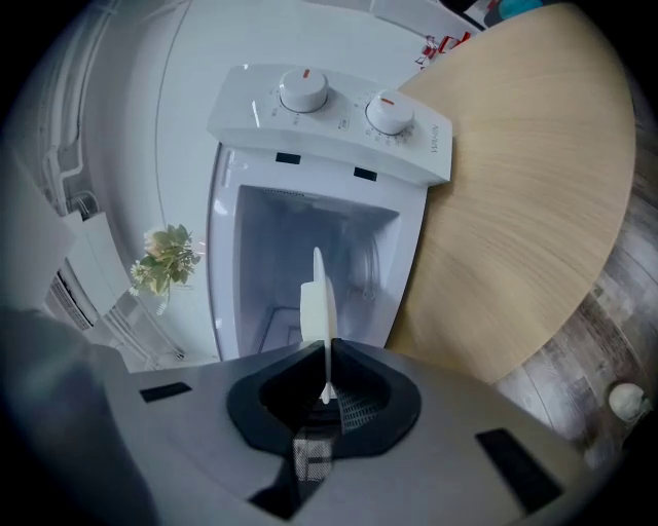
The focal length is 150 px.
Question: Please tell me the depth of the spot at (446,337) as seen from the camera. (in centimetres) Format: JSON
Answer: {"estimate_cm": 12.5}

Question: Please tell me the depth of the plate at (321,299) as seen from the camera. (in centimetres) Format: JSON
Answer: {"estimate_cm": 10.8}

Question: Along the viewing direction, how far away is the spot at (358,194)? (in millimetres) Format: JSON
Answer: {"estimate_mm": 150}

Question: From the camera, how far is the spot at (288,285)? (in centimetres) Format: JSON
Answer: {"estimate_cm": 43.9}

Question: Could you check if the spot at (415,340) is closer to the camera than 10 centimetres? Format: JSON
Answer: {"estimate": false}

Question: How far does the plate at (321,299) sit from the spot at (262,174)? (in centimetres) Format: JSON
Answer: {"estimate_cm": 12.8}

